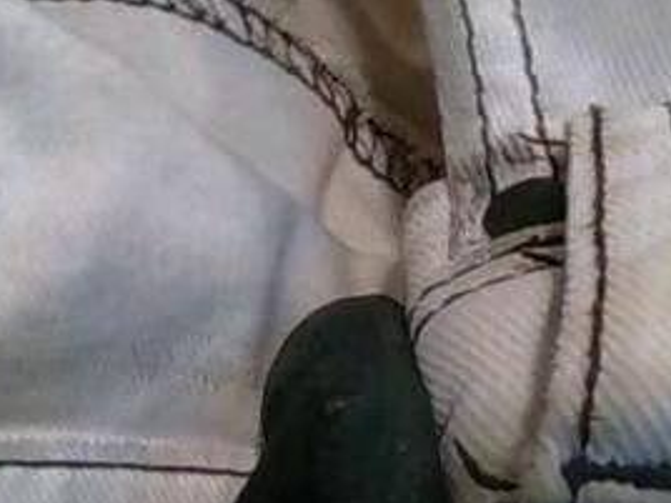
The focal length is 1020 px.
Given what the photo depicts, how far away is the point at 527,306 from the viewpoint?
73mm

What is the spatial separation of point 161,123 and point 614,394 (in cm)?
5.1

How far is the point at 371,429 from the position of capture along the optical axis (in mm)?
67

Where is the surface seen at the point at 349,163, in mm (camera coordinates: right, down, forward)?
(1, -10, 122)

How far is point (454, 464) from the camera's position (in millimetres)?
68

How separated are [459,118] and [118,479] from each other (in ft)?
0.148

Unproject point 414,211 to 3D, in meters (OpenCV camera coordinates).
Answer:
(0.007, -0.004, 0.098)

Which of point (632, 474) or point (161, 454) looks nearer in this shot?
point (632, 474)

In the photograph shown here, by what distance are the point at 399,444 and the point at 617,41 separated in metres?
0.054

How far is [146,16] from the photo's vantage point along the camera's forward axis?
10.5 cm

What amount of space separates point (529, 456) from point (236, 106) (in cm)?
6.1

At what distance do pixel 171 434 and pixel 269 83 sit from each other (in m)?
0.044

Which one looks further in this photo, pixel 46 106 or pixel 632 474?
pixel 46 106

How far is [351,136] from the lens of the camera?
0.426 feet

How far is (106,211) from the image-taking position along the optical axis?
8.7 cm

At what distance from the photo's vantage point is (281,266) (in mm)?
98

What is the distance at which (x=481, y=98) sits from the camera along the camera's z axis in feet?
0.319

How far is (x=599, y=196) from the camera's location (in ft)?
0.249

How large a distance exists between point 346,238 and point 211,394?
25 millimetres

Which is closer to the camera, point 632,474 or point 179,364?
point 632,474

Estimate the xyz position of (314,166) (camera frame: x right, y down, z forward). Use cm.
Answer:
(-0.3, -1.0, 11.6)
